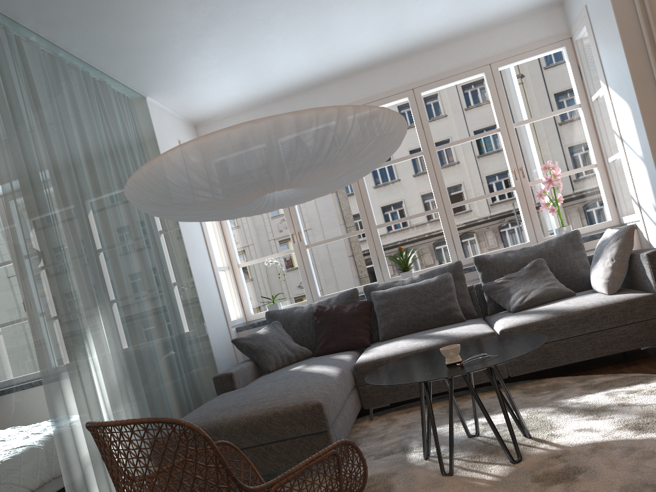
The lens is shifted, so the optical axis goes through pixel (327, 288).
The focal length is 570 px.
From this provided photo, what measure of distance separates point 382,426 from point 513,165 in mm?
2720

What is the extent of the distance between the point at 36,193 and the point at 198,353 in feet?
5.77

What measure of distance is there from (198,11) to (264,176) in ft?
5.51

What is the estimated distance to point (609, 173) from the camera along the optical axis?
4777 mm

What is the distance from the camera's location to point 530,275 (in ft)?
13.7

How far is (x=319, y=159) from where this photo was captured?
8.14ft

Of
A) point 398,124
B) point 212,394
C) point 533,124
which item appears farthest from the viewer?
point 533,124

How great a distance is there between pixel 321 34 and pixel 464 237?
55.1 meters

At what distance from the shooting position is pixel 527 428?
2630 millimetres

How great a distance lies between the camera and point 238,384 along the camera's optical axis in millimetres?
3901

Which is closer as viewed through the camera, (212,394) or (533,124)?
(212,394)

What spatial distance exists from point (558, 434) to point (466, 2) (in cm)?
336

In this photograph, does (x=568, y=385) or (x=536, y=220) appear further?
(x=536, y=220)

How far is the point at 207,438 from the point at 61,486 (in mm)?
1464

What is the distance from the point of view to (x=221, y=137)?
7.33 feet

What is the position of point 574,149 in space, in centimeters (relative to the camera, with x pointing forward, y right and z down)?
(4991, 2176, -1225)

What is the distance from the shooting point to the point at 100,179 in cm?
354

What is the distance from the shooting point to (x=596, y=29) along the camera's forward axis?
426 cm

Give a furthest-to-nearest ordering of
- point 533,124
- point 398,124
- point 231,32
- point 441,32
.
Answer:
point 533,124 → point 441,32 → point 231,32 → point 398,124

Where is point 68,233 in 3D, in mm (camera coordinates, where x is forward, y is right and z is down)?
(3077, -1411, -299)

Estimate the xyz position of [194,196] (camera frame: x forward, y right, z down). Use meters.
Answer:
(2.56, -0.60, -0.41)

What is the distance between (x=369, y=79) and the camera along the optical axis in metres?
5.15

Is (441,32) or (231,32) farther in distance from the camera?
(441,32)
